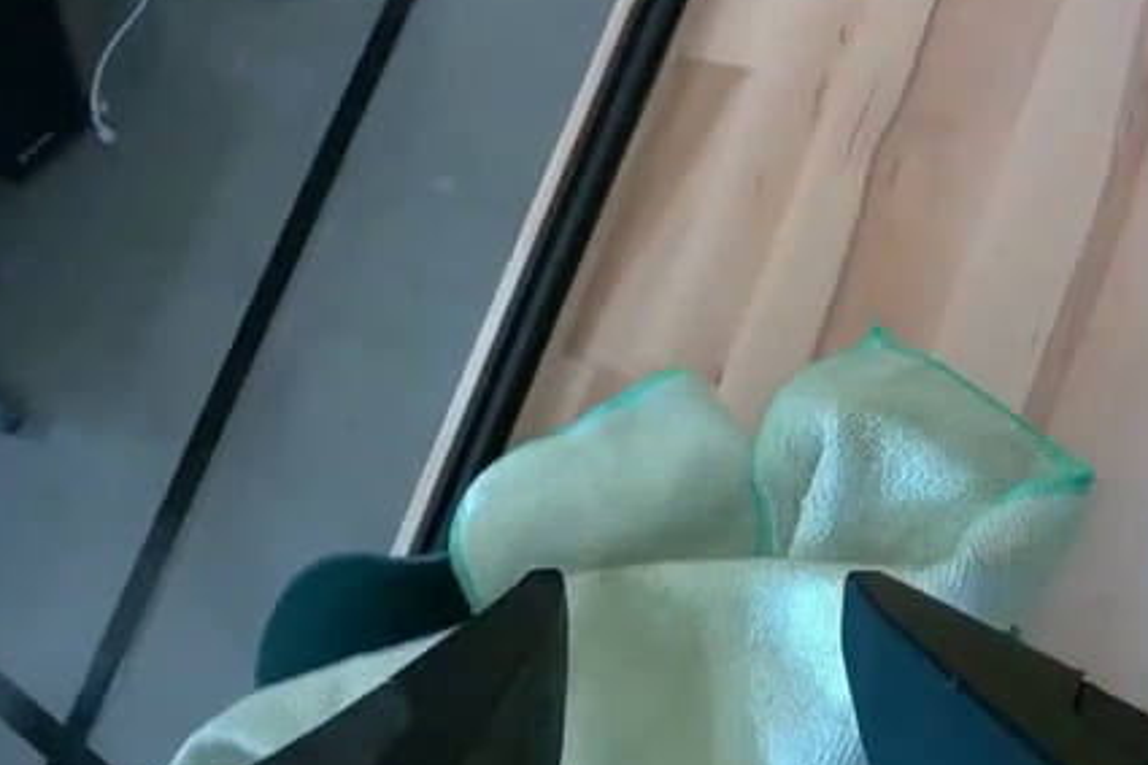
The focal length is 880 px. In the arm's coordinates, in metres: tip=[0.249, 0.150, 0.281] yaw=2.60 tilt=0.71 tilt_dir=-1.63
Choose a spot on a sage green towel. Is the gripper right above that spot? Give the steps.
Sage green towel: pixel (841, 474)
Spot straight below the gripper: (907, 666)
Error right in the picture ≈ -0.005 m
Error up in the picture ≈ 0.055 m
Picture right, in the arm's axes = (cos(yaw), sin(yaw)) = (cos(2.60), sin(2.60)) = (-0.857, 0.516)
Picture up, in the arm's axes = (-sin(yaw), cos(yaw)) = (-0.516, -0.857)
Move = error right × picture right + error up × picture up = -0.005 × (-0.857, 0.516) + 0.055 × (-0.516, -0.857) = (-0.024, -0.050) m
Target = tip + move = (0.249, 0.150) + (-0.024, -0.050) = (0.225, 0.100) m
Distance to move = √((-0.024)² + (-0.050)²) = 0.055 m
Lined up (within 0.02 m)? 0.055 ≥ 0.02, so no
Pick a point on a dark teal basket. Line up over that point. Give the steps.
Dark teal basket: pixel (341, 623)
Spot straight below the gripper: (907, 666)
Error right in the picture ≈ -0.209 m
Error up in the picture ≈ 0.016 m
Picture right, in the arm's axes = (cos(yaw), sin(yaw)) = (cos(2.60), sin(2.60)) = (-0.857, 0.516)
Picture up, in the arm's axes = (-sin(yaw), cos(yaw)) = (-0.516, -0.857)
Move = error right × picture right + error up × picture up = -0.209 × (-0.857, 0.516) + 0.016 × (-0.516, -0.857) = (0.171, -0.122) m
Target = tip + move = (0.249, 0.150) + (0.171, -0.122) = (0.420, 0.028) m
Distance to move = √(0.171² + (-0.122)²) = 0.210 m
Already lined up (within 0.02 m)? 0.210 ≥ 0.02, so no
